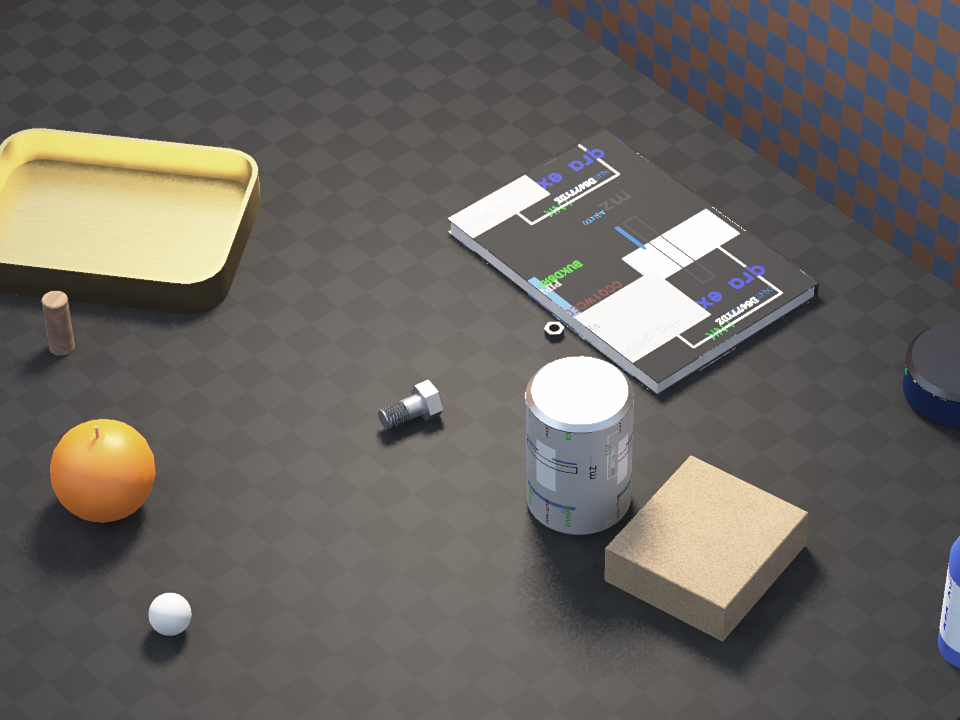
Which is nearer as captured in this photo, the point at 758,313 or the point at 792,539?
the point at 792,539

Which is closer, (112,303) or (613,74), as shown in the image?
(112,303)

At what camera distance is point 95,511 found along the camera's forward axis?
204.2 cm

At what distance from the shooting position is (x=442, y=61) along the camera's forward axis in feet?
8.032

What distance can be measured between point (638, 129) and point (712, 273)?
197mm

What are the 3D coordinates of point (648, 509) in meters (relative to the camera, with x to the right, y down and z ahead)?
(0.116, 0.103, 2.029)

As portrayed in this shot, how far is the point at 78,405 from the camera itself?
2.161 m

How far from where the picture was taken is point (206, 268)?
226.3 cm

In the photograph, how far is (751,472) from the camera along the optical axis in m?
2.101

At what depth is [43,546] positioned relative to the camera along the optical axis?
2.060 metres

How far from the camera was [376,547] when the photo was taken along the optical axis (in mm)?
2055

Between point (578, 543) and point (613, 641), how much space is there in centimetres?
9.3

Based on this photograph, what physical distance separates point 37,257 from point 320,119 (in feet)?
0.888

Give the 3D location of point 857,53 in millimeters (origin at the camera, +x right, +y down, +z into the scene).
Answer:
(316, -257, 2462)

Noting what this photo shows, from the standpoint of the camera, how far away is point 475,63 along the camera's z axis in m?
2.445

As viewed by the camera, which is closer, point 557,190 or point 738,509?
point 738,509

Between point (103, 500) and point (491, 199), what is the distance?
0.437 m
